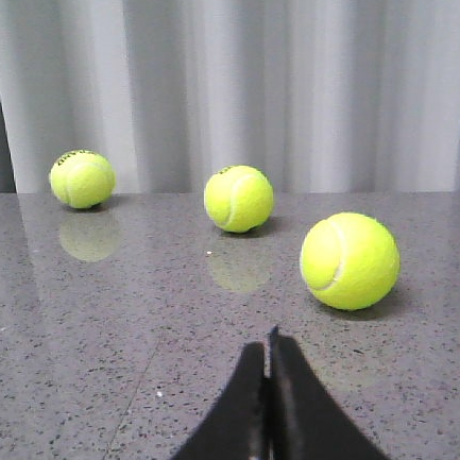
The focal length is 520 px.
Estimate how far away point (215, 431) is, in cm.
7.8
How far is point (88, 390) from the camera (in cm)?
28.3
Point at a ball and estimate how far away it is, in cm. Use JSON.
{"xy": [351, 252], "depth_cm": 33.3}
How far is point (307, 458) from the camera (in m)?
0.070
